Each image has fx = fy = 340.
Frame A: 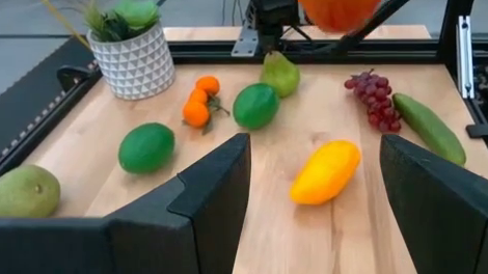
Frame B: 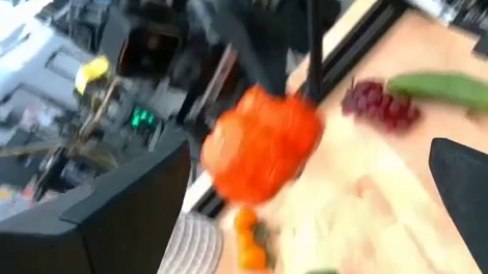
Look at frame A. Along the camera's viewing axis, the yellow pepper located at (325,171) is 42 cm out.
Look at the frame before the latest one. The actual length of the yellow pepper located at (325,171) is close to 10 cm.
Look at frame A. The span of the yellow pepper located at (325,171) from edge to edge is 6 cm.
